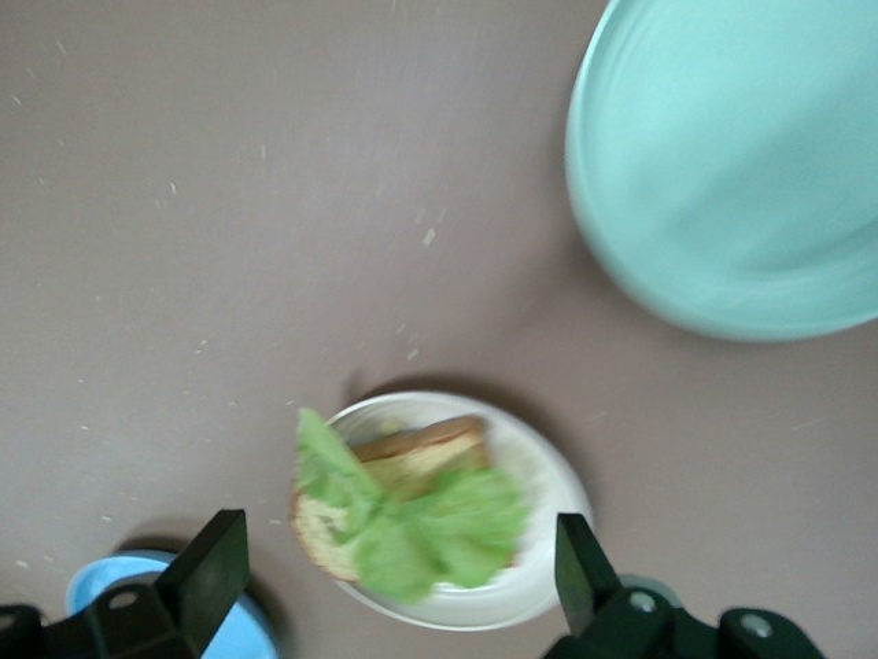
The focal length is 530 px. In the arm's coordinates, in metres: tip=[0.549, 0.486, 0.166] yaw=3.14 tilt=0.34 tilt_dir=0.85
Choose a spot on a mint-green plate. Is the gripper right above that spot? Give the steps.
Mint-green plate: at (723, 117)
Where the gripper would land: (487, 326)
Error right in the picture ≈ 0.114 m
Error up in the picture ≈ 0.117 m
Picture right, in the arm's axes = (cos(yaw), sin(yaw)) = (cos(3.14), sin(3.14)) = (-1.000, 0.002)
Picture up, in the arm's axes = (-sin(yaw), cos(yaw)) = (-0.002, -1.000)
Move = error right · picture right + error up · picture up = 0.114 · (-1.000, 0.002) + 0.117 · (-0.002, -1.000) = (-0.114, -0.117) m
Goal = tip + move = (0.549, 0.486) + (-0.114, -0.117) = (0.435, 0.369) m
Length of the move = √((-0.114)² + (-0.117)²) = 0.163 m
Lined up (within 0.02 m)? 0.163 ≥ 0.02, so no
